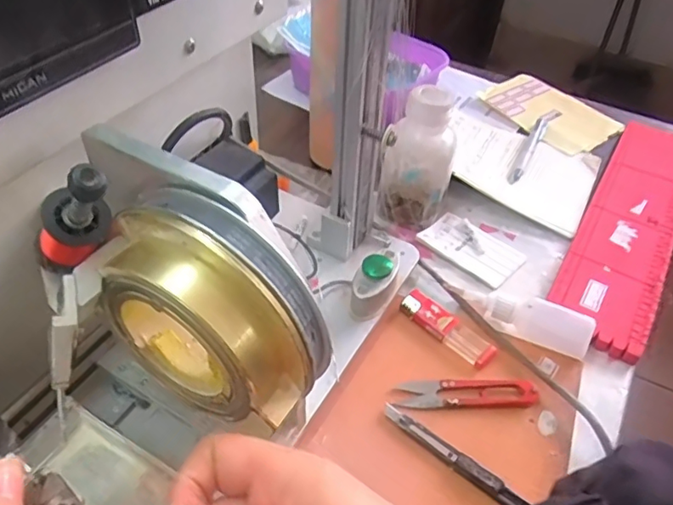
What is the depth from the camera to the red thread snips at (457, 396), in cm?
40.3
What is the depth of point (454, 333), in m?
0.437
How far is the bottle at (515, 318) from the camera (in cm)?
44.1
